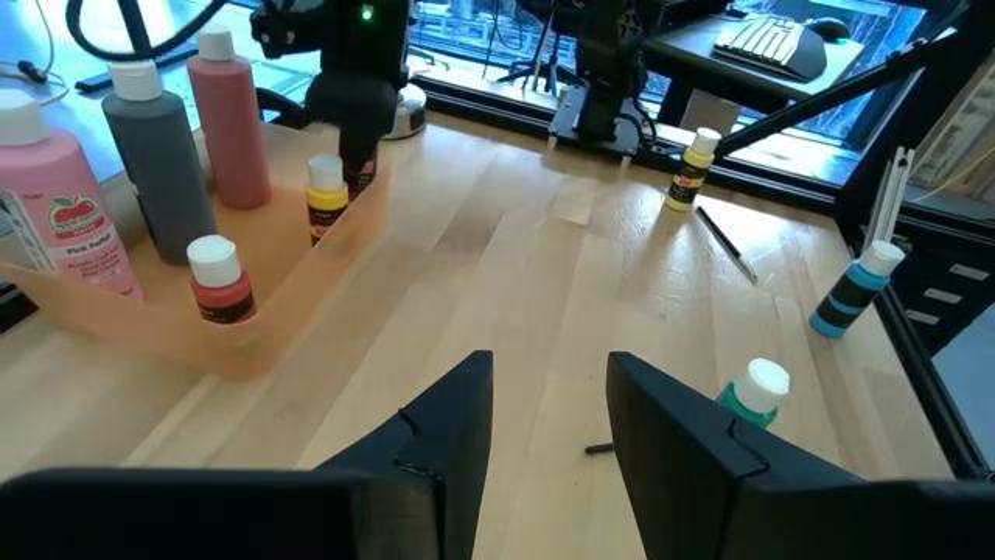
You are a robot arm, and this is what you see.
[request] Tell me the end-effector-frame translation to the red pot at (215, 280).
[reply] left: 18.9 cm / down: 4.8 cm / forward: 19.5 cm
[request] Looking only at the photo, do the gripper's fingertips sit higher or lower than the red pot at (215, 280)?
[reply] lower
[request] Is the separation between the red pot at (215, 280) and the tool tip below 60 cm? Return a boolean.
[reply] true
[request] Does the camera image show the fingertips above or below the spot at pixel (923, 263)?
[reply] below
